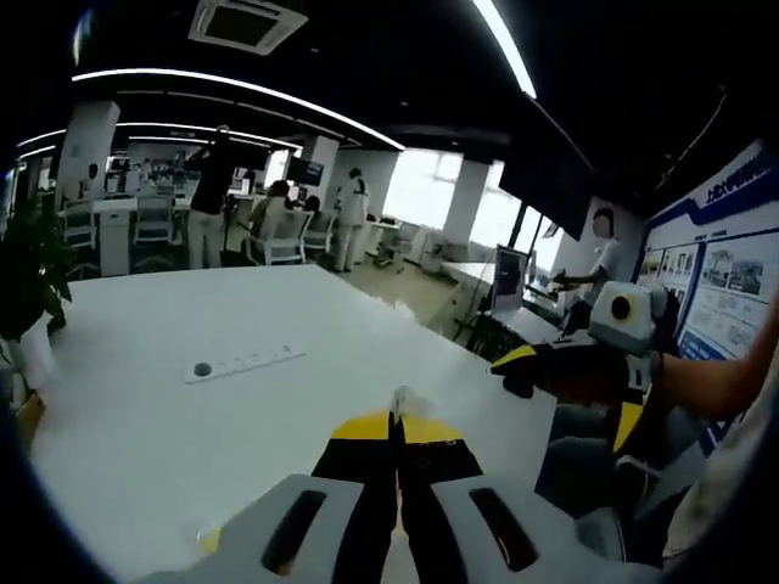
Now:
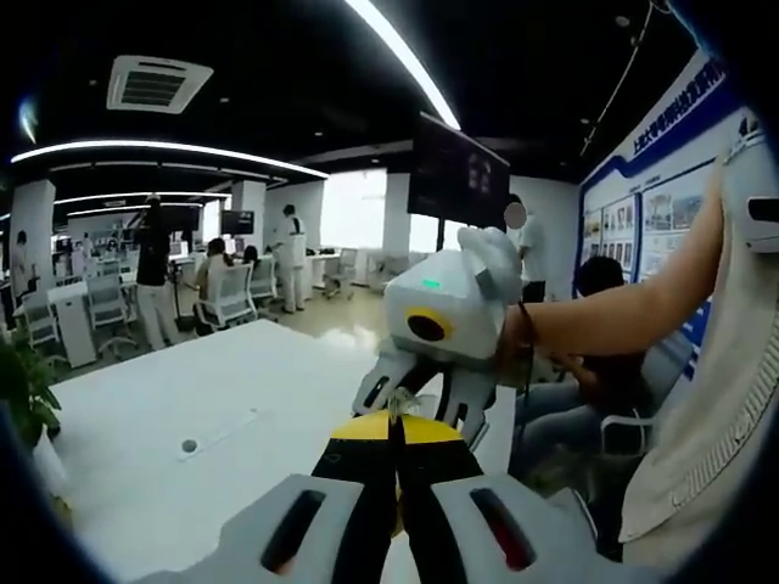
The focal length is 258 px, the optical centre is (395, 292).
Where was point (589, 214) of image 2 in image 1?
[651, 252]
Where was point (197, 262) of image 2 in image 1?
[255, 201]
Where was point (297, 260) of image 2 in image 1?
[358, 219]
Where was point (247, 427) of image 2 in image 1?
[275, 364]
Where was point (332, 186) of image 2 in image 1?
[406, 160]
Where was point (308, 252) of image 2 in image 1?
[369, 217]
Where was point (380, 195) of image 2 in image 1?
[451, 179]
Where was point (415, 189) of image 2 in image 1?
[510, 167]
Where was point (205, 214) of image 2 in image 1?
[271, 160]
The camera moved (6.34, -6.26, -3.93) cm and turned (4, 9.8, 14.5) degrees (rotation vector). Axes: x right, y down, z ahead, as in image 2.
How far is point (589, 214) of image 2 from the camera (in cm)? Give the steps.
Same point in image 1: (651, 252)
Lens distortion: too large to triangulate
Estimated depth ≈ 304.9 cm
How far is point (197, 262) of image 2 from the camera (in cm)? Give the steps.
Same point in image 1: (255, 201)
Lens distortion: too large to triangulate
Estimated depth ≈ 425.0 cm
